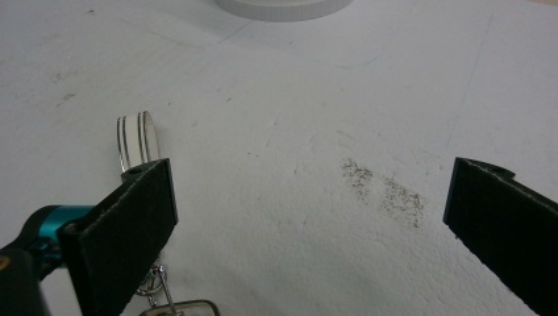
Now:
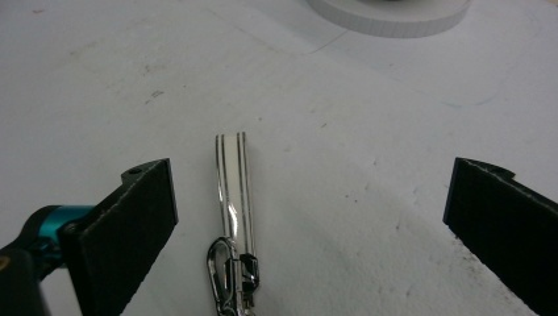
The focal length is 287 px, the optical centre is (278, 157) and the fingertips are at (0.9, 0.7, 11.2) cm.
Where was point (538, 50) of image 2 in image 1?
[416, 16]
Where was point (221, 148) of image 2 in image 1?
[122, 127]
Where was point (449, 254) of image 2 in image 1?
[341, 185]
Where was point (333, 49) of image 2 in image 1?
[238, 37]
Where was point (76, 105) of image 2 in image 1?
out of view
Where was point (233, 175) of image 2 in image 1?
[134, 148]
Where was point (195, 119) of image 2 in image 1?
[106, 112]
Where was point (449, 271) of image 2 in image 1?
[341, 199]
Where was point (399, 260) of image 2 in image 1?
[296, 197]
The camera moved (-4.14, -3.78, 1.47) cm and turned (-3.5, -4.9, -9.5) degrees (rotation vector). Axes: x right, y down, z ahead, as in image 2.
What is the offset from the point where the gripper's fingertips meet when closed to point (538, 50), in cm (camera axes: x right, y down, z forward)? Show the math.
Same point in image 1: (416, 16)
Lens distortion: small
Without the rotation = (416, 16) rotated by (3.5, 4.9, 9.5) degrees = (478, 15)
Shift in x = 478 − 538 = -60 px
Pixels from centre = 478 − 278 = 200 px
Depth = (focal length × move right − pixels from centre × move ahead) / shift = (287 × (-4.14) − 200 × 1.47) / (-60) = (-1188.18 − 294) / (-60) = -1482.18 / (-60) = 24.7 cm
Right of the camera ≈ 22.6 cm
Down from the camera ≈ -9.3 cm
Offset = (right, down, depth) − fingertips = (22.6, -9.3, 24.7) − (0.9, 0.7, 11.2) = (21.7, -10.0, 13.5) cm
Would the fingertips close on that exact spot? no
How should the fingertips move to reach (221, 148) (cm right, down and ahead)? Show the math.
Same point in image 1: (122, 127)
Lens distortion: small
Without the rotation = (122, 127) rotated by (3.5, 4.9, 9.5) degrees = (159, 88)
Shift in x = 159 − 221 = -62 px
Pixels from centre = 159 − 278 = -119 px
Depth = (focal length × move right − pixels from centre × move ahead) / shift = (287 × (-4.14) − (-119) × 1.47) / (-62) = (-1188.18 − (-174.93)) / (-62) = -1013.25 / (-62) = 16.3 cm
Right of the camera = (x − centre x) × depth / focal length = (221 − 278) × 16.3 / 287 = -3.2 cm
Down from the camera = (y − centre y) × depth / focal length = (148 − 157) × 16.3 / 287 = -0.5 cm
Offset = (right, down, depth) − fingertips = (-3.2, -0.5, 16.3) − (0.9, 0.7, 11.2) = (-4.1, -1.2, 5.1) cm
Would the fingertips close on that exact spot? no
